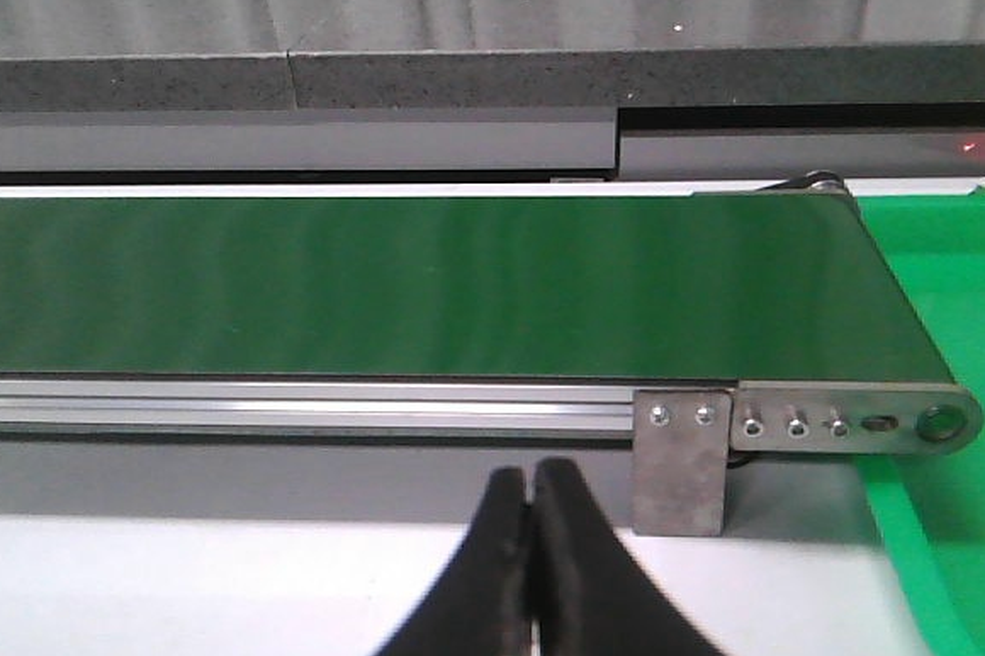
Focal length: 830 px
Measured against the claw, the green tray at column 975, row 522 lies right.
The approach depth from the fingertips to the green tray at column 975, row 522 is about 17.1 cm.
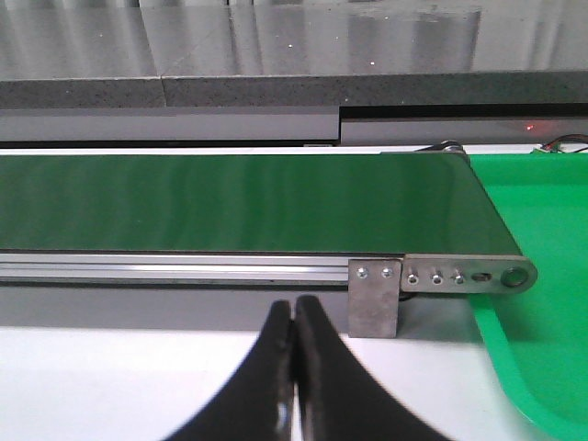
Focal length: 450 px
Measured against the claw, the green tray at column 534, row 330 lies right.
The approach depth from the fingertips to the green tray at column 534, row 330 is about 17.1 cm.
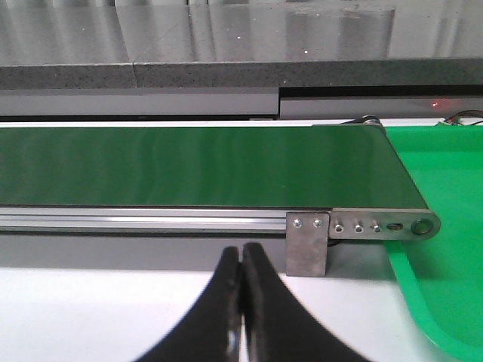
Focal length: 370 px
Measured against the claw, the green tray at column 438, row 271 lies right.
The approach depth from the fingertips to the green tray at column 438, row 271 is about 17.1 cm.
